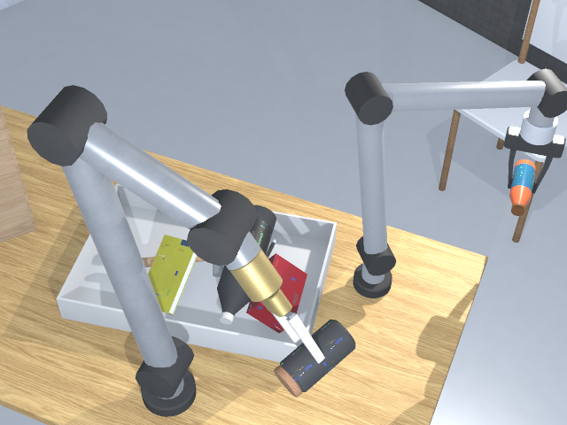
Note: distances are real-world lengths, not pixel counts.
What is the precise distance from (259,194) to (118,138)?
0.99 meters

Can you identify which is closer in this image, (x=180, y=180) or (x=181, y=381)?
(x=180, y=180)

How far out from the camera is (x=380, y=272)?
83.20 inches

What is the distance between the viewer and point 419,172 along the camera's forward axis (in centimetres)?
369.2

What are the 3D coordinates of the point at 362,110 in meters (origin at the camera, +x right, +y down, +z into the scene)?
(0.155, -0.200, 1.710)

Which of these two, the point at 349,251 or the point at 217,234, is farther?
the point at 349,251

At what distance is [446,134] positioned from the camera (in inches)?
151.95

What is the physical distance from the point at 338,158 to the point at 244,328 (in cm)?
174.9

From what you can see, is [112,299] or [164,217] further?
[164,217]

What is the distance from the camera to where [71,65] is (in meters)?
4.18

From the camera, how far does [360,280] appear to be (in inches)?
85.51

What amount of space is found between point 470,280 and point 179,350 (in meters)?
0.78

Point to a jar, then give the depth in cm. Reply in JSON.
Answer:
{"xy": [306, 366], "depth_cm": 162.2}

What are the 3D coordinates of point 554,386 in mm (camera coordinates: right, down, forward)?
(920, 592, 2978)

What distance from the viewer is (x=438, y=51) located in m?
4.27

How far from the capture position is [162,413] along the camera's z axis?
1.93 meters

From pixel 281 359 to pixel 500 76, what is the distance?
71.99 inches

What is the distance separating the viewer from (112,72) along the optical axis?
13.588 ft
